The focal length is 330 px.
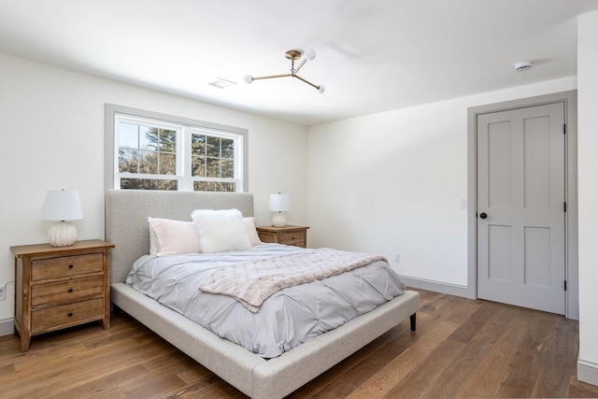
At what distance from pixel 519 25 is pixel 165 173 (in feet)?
11.8

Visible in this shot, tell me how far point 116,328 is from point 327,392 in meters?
2.05

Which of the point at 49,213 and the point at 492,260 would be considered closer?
the point at 49,213

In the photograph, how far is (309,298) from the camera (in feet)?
6.69

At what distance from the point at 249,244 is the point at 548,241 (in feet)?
10.3

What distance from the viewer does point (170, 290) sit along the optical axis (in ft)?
8.38

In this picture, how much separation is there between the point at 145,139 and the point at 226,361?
9.18 ft

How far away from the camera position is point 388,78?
131 inches

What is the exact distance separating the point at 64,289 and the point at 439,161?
4.13 meters

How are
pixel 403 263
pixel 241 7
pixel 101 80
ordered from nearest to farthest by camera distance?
pixel 241 7, pixel 101 80, pixel 403 263

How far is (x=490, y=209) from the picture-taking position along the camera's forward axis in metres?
3.77

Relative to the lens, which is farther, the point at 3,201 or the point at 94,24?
the point at 3,201

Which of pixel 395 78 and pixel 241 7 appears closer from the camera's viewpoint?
pixel 241 7

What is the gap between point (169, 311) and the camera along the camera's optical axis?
2.44 metres

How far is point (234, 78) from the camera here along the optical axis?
3.36 metres

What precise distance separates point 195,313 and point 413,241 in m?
3.08

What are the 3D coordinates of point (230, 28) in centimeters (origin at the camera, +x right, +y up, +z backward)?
(-49, 123, -235)

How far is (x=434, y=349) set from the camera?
8.40 feet

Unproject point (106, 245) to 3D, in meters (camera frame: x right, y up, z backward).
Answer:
(-1.71, -0.41, -2.90)

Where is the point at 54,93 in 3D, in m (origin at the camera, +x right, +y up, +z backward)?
(-2.25, 0.97, -3.02)

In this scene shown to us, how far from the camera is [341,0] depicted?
6.63 ft

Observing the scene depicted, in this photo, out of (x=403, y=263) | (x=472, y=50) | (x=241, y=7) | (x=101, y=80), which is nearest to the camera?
(x=241, y=7)

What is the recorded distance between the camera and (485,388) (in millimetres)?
2043
